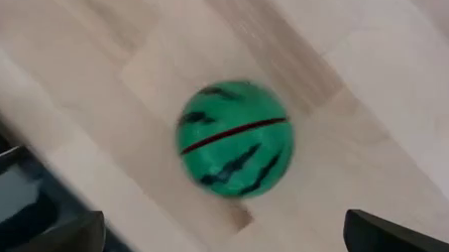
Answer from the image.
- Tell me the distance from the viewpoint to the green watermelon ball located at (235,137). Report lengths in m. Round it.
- Somewhere near 0.14 m.
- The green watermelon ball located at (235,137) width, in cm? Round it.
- My estimate is 6 cm.
